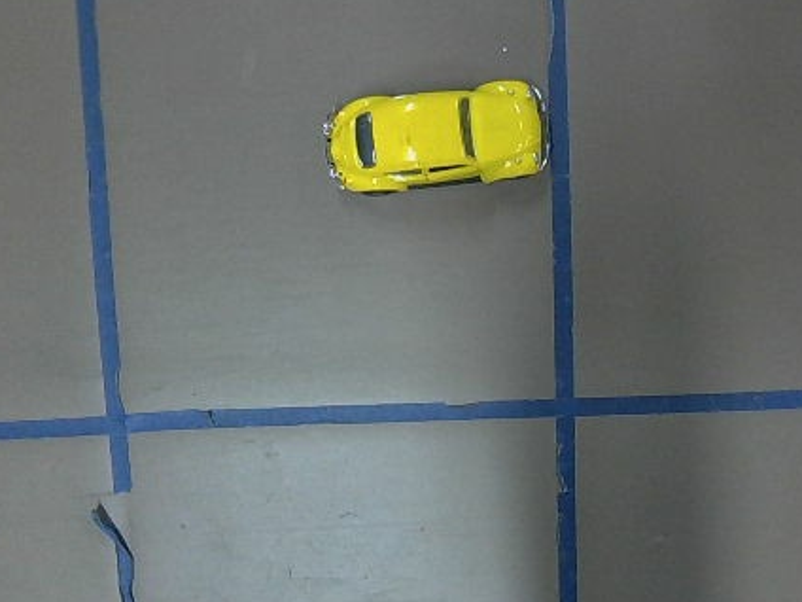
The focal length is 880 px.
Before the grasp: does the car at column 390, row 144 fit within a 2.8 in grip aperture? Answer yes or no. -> Yes
